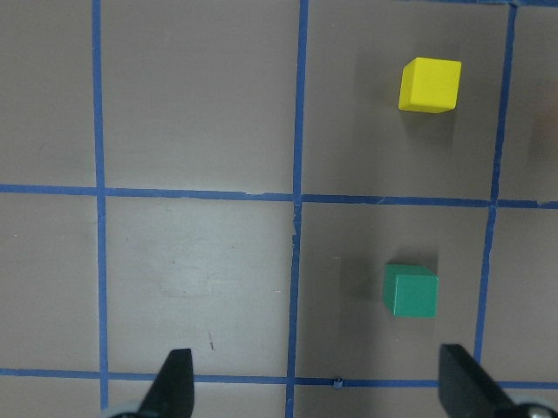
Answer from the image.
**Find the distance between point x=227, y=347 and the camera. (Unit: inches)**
Close to 20 in.

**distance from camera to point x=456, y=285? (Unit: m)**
Roughly 0.51 m from the viewpoint.

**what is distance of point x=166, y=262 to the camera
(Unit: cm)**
Maybe 50 cm.

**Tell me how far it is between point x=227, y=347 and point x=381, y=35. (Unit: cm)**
My estimate is 42 cm.

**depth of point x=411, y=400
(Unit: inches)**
Somewhere near 21 in.

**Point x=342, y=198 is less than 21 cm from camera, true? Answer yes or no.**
No

